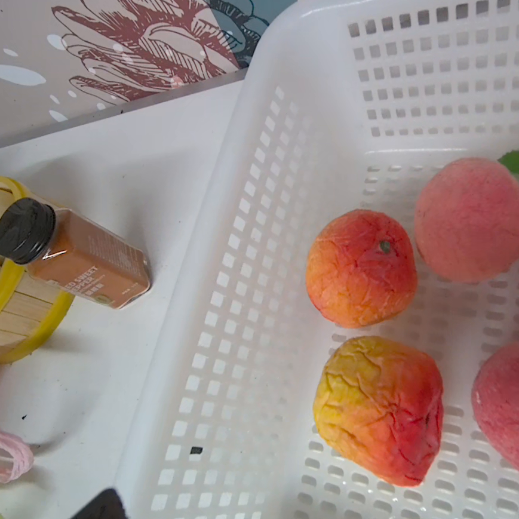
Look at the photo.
estimated width of the peach at x=380, y=386: 67mm
the peach at x=380, y=386 z distance from camera: 190mm
